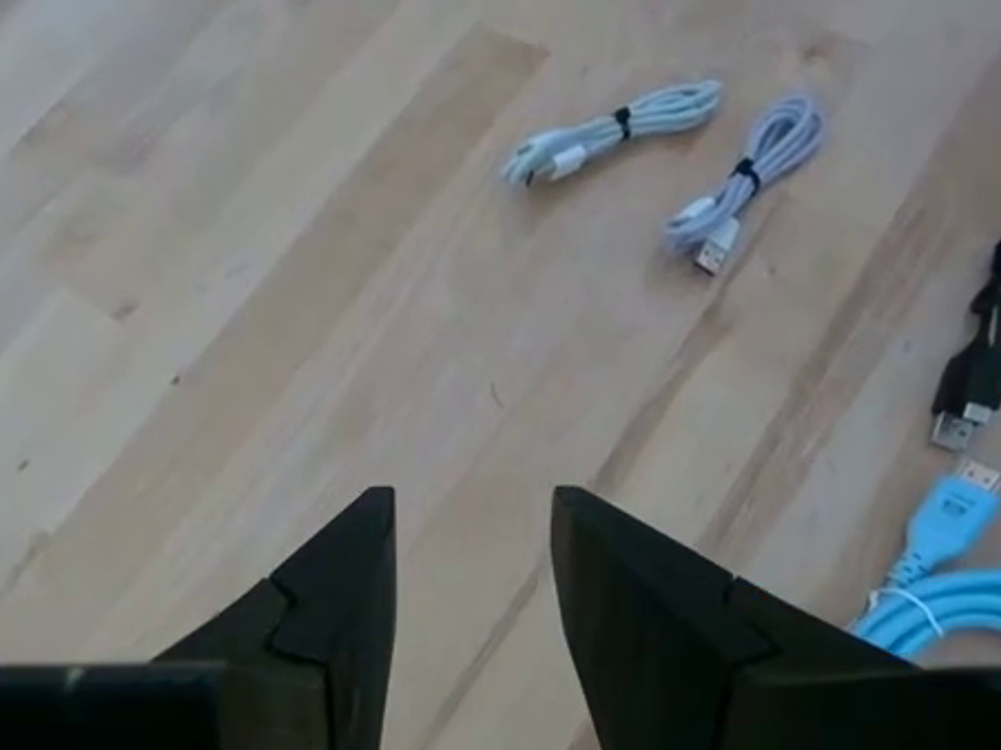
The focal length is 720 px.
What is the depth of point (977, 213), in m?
0.316
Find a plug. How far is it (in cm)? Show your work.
Position in the image: (955, 514)
Edge pixels: (902, 586), (989, 466)
Size in pixels = sqrt((989 - 902)**2 + (586 - 466)**2) = 148 px
Actual size ~ 5.6 cm
Distance = focal length * actual size / size in pixels = 720 * 5.6 / 148 = 27.2 cm
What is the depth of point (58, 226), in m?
0.392
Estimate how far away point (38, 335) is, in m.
0.370
